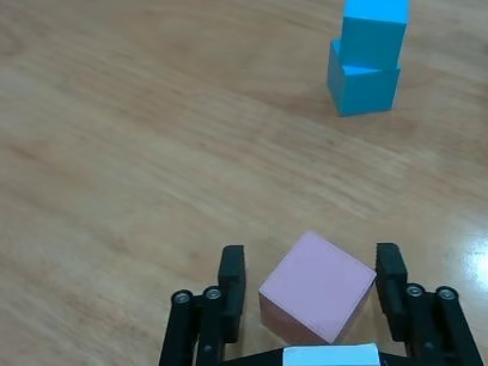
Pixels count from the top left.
Operator: How much is the width of the pink cube?
Robot: about 3.1cm
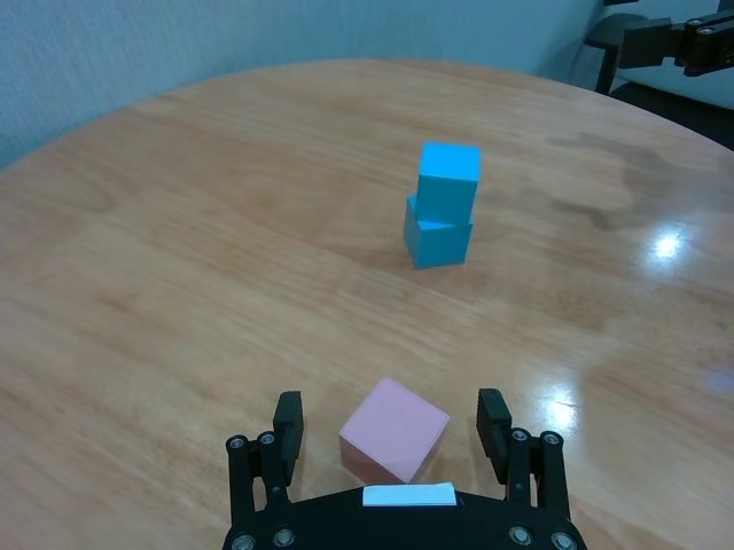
Operator: How much is the width of the pink block?
Robot: about 3.1cm
